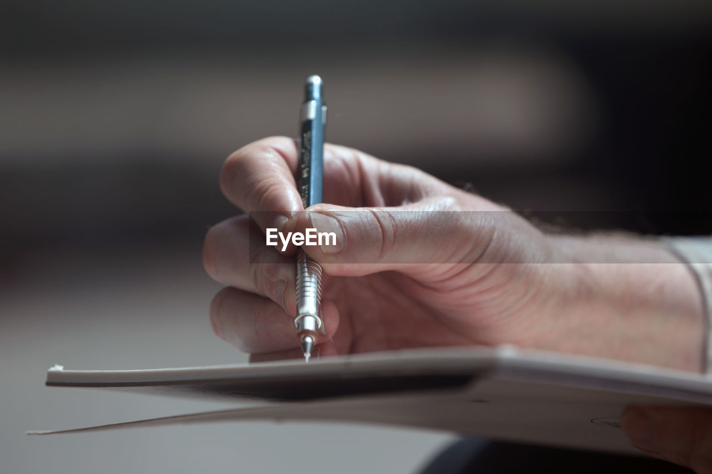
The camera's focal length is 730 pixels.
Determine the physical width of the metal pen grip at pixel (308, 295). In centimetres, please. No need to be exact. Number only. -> 1
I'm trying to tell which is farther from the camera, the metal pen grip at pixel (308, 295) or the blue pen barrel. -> blue pen barrel
